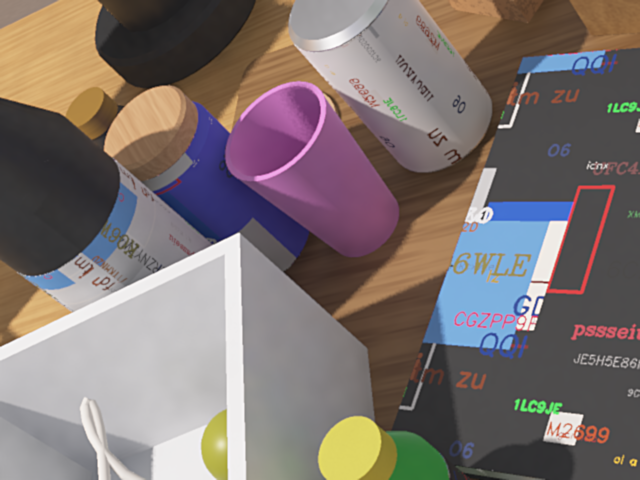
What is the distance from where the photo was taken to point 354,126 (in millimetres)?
793

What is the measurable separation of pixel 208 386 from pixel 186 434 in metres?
0.049

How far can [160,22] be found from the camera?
0.925m

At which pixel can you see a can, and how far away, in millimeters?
(396, 77), 668 millimeters

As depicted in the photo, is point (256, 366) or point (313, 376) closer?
point (256, 366)

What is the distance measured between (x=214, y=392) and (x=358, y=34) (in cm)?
21.1

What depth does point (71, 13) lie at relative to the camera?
3.567 feet

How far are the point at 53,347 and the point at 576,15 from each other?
35.3cm

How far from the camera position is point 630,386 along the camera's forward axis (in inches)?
22.24

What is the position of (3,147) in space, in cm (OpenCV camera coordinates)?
(-14.7, -4.3, 58.6)

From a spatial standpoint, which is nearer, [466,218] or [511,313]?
[511,313]

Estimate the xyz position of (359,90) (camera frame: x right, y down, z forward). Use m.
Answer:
(0.021, -0.080, 0.674)

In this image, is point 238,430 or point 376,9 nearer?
point 238,430

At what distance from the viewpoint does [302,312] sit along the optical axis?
0.633 m

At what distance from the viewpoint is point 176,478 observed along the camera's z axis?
710 millimetres

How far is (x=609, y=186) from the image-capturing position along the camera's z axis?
633mm

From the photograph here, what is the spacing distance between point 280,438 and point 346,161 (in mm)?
179

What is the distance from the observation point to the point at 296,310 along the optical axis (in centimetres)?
62.8
